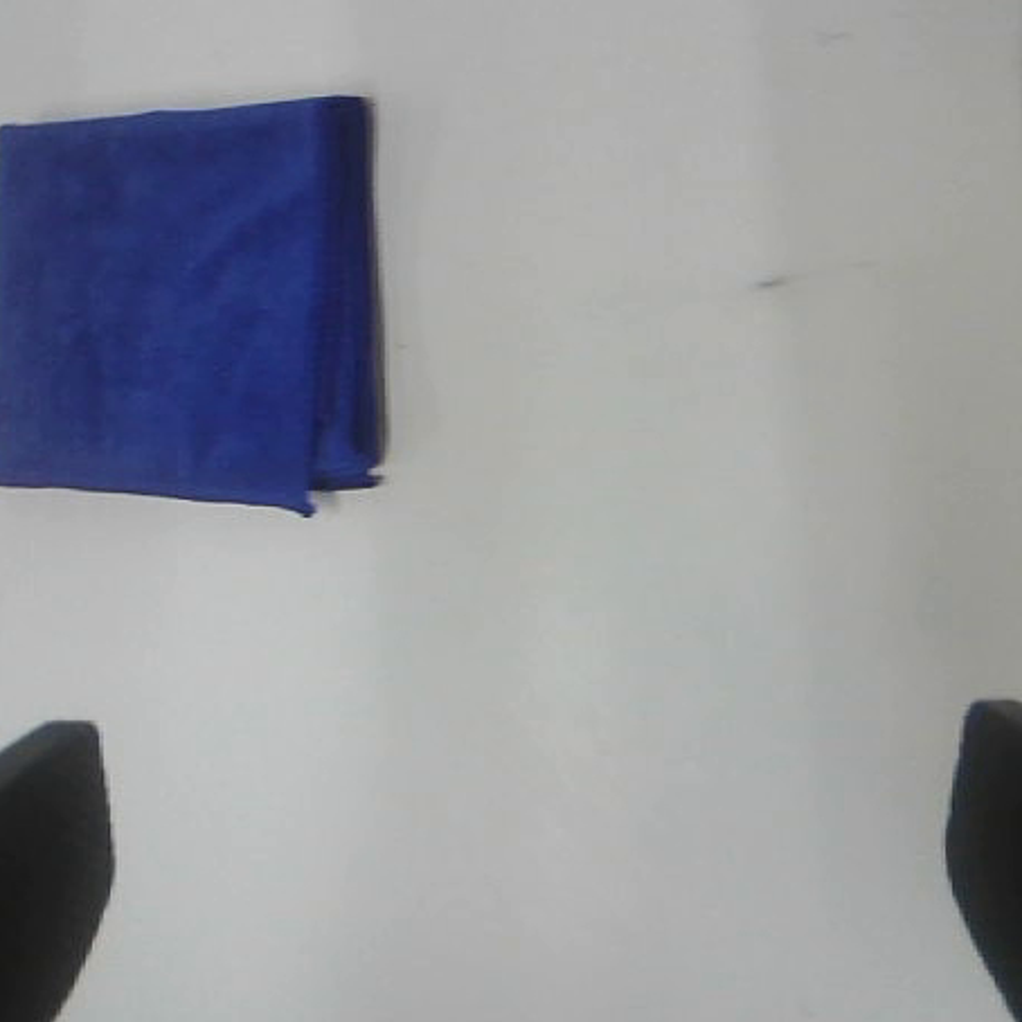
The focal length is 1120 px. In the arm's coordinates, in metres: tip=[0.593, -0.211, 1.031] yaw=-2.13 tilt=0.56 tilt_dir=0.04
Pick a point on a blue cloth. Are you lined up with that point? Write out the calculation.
Blue cloth: pixel (183, 257)
Spot straight below the gripper: (776, 661)
Error right in the picture ≈ -0.229 m
Error up in the picture ≈ 0.158 m
Picture right, in the arm's axes = (cos(yaw), sin(yaw)) = (cos(-2.13), sin(-2.13)) = (-0.531, -0.848)
Picture up, in the arm's axes = (-sin(yaw), cos(yaw)) = (0.848, -0.531)
Move = error right * picture right + error up * picture up = -0.229 * (-0.531, -0.848) + 0.158 * (0.848, -0.531) = (0.256, 0.110) m
New position = tip + move = (0.593, -0.211) + (0.256, 0.110) = (0.849, -0.101) m
Length of the move = sqrt(0.256^2 + 0.110^2) = 0.279 m
Lined up (within 0.02 m)? 0.279 >= 0.02, so no
